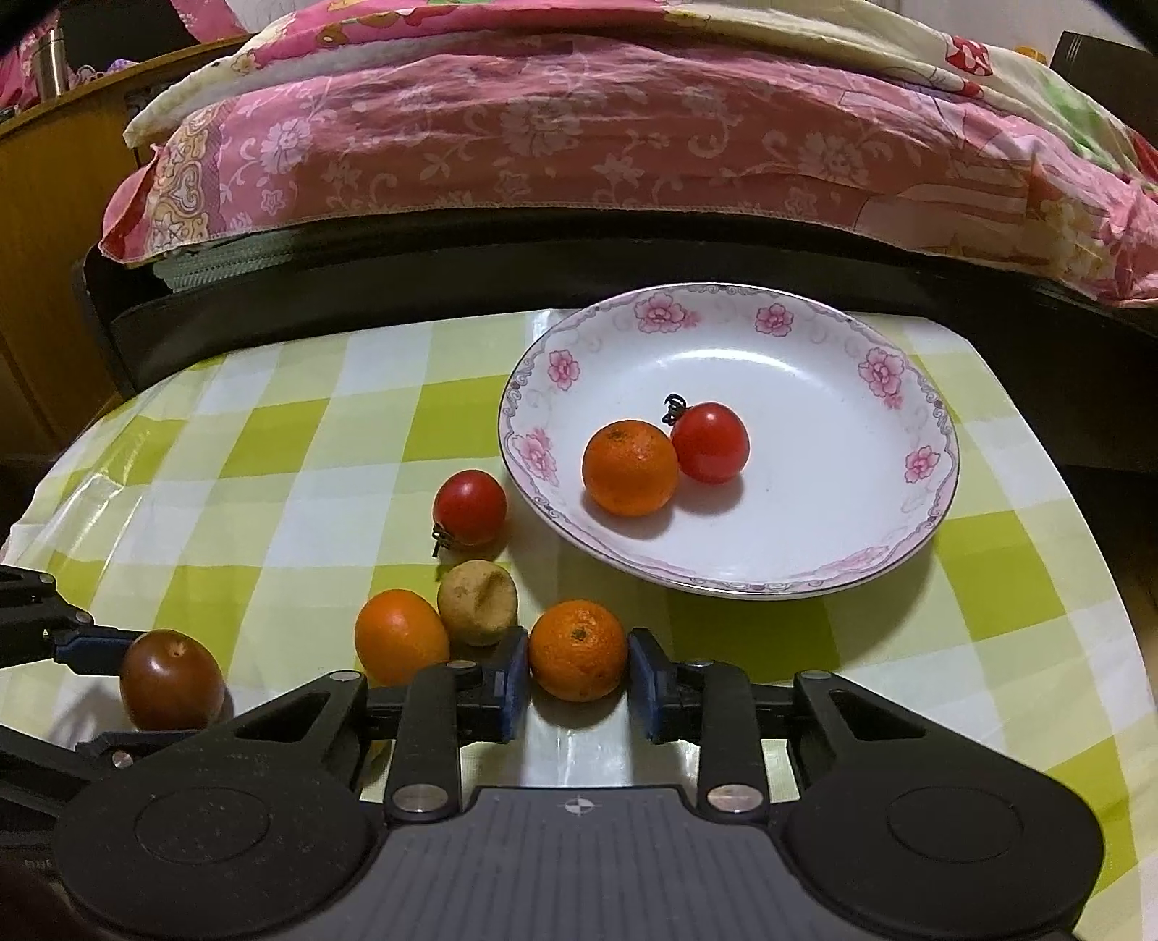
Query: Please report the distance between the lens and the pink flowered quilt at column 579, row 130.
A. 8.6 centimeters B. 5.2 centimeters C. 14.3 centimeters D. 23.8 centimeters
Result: D. 23.8 centimeters
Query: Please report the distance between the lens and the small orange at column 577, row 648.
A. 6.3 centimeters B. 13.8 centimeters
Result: B. 13.8 centimeters
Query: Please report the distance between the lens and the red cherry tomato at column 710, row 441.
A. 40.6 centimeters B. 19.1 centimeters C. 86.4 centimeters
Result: B. 19.1 centimeters
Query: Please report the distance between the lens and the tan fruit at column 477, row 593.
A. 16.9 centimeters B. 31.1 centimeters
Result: A. 16.9 centimeters
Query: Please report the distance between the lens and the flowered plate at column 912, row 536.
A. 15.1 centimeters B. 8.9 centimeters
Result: A. 15.1 centimeters
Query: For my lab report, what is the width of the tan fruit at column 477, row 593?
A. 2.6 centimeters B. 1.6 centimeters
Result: A. 2.6 centimeters
